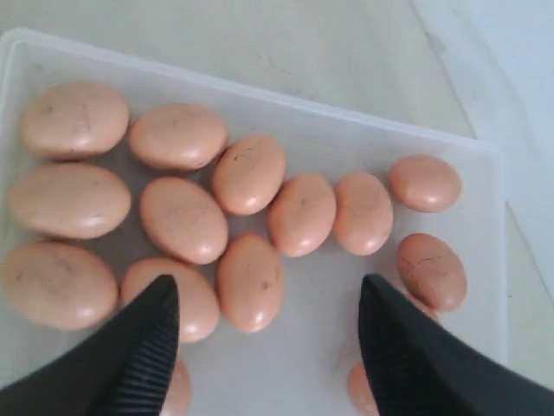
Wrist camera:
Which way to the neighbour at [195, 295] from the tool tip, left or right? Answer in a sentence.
That's left.
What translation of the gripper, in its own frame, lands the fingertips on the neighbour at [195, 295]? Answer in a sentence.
Move the gripper 4.0 cm left, 5.7 cm down and 8.8 cm forward.
